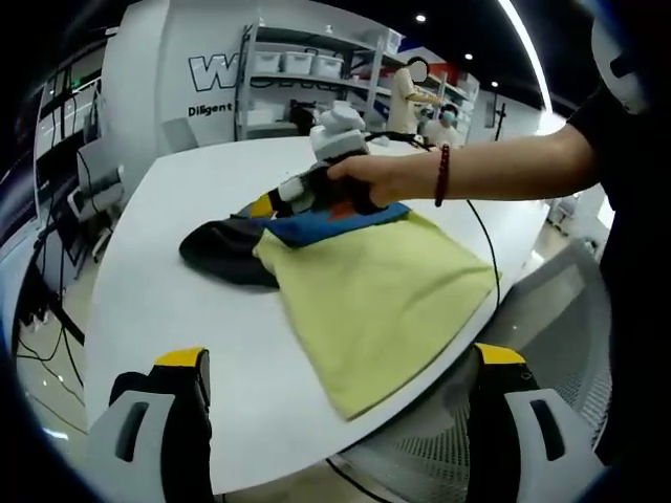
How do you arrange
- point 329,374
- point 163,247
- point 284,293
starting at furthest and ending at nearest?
point 163,247
point 284,293
point 329,374

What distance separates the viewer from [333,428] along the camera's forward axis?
5.89 inches

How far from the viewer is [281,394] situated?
0.553 feet

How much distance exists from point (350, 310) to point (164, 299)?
245 millimetres

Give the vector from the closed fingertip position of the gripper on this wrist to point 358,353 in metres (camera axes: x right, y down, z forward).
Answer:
(0.021, 0.054, 0.089)

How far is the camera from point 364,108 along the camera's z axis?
2.836m

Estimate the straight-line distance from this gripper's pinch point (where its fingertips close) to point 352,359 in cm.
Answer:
10.3

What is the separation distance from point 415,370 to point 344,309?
10.9 cm

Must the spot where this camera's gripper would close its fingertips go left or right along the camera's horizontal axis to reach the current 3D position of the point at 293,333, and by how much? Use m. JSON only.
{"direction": "left", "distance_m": 0.048}

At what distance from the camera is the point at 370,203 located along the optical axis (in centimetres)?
26.8

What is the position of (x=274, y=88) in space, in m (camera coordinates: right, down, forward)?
(-0.808, -1.995, 2.094)

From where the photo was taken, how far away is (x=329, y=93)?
8.319 ft

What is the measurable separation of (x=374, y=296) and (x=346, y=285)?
0.128ft

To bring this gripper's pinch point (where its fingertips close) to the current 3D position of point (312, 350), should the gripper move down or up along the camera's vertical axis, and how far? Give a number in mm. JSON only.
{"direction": "down", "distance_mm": 50}

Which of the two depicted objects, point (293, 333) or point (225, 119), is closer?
point (293, 333)

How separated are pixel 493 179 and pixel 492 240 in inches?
14.14

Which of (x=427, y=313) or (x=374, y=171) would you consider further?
(x=427, y=313)

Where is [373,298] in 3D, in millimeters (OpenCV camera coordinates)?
(42, 58, 276)

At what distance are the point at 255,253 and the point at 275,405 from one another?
0.685 feet

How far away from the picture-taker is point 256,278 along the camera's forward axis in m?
0.270

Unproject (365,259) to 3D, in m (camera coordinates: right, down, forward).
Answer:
(0.038, 0.011, 0.335)

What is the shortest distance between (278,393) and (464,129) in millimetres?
5441

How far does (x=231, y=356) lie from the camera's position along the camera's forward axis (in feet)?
0.615

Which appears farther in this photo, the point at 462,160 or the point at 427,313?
the point at 427,313

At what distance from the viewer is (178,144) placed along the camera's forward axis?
1.330 metres

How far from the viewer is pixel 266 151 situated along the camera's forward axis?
0.802 metres

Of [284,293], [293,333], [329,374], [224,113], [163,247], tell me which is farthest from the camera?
[224,113]
